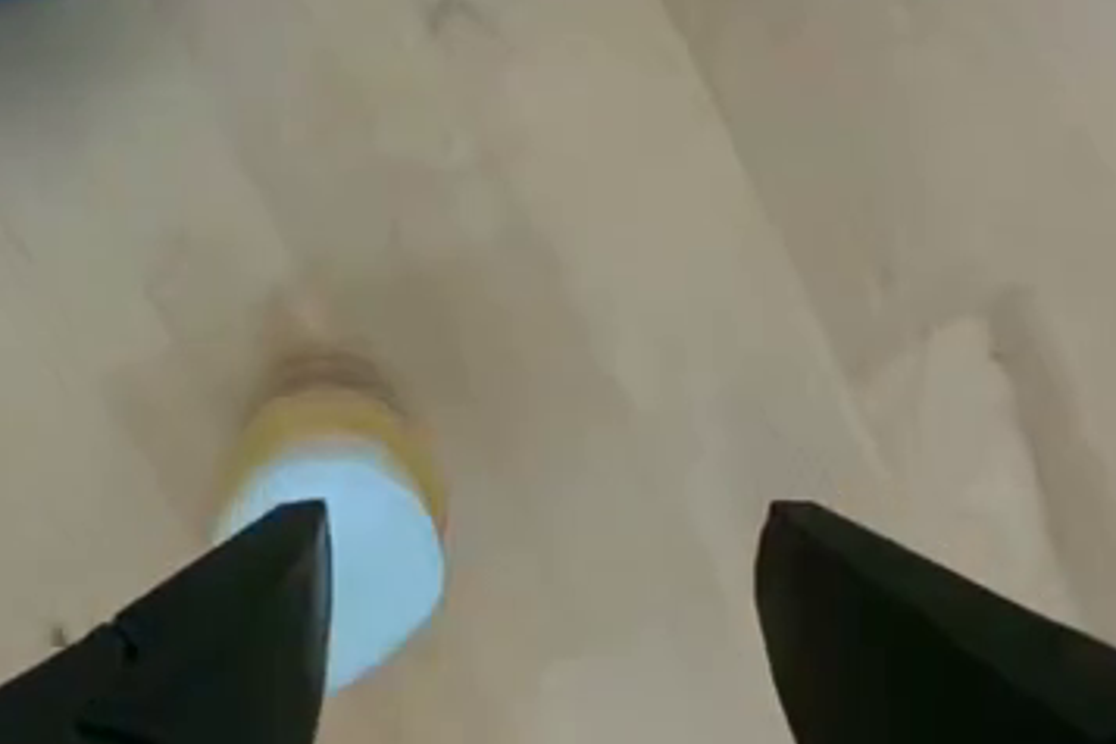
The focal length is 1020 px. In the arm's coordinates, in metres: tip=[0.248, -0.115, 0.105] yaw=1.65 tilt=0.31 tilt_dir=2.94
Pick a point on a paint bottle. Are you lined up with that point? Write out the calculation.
Paint bottle: at (329, 448)
Spot straight below the gripper: (448, 422)
Gap right in the image ~ -0.023 m
Gap up in the image ~ 0.007 m (measured in the arm's xy plane; from this camera angle, the point appears below the landing spot)
Image right, in the arm's axes = (cos(yaw), sin(yaw)) = (cos(1.65), sin(1.65)) = (-0.079, 0.997)
Image up, in the arm's axes = (-sin(yaw), cos(yaw)) = (-0.997, -0.079)
Move = gap right * image right + gap up * image up = -0.023 * (-0.079, 0.997) + 0.007 * (-0.997, -0.079) = (-0.005, -0.023) m
New position = tip + move = (0.248, -0.115) + (-0.005, -0.023) = (0.243, -0.138) m
Distance to move = sqrt((-0.005)**2 + (-0.023)**2) = 0.024 m
Lined up (within 0.02 m)? 0.024 >= 0.02, so no
